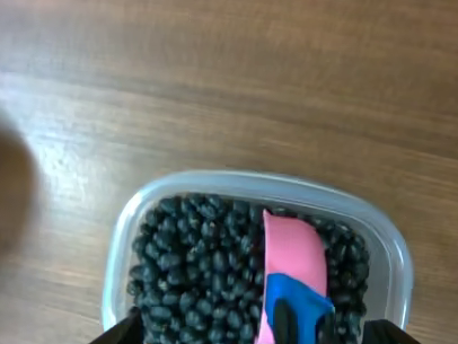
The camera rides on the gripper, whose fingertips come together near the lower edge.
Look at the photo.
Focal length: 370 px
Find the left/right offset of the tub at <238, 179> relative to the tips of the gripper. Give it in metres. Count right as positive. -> -0.011
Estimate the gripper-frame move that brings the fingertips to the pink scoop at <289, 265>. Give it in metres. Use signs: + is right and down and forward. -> +0.016, +0.037, +0.086
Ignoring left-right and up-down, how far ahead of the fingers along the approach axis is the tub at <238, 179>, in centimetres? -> 11.2
